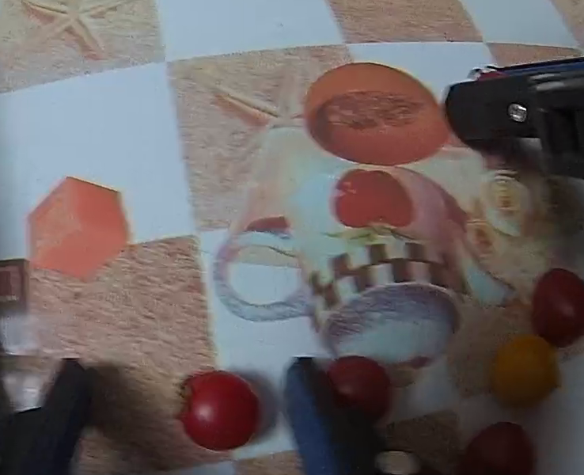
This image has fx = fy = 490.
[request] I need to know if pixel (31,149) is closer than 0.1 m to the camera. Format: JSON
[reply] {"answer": false}
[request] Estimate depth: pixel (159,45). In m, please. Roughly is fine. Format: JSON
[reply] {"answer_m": 0.16}
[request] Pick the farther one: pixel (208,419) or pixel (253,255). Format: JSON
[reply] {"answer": "pixel (253,255)"}
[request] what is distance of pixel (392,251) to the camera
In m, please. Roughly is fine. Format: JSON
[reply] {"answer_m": 0.15}
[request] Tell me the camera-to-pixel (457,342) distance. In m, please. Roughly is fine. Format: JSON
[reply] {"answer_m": 0.14}
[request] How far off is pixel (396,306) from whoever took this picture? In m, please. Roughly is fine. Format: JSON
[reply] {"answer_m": 0.14}
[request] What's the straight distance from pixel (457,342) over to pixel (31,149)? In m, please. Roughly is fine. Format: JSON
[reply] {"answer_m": 0.15}
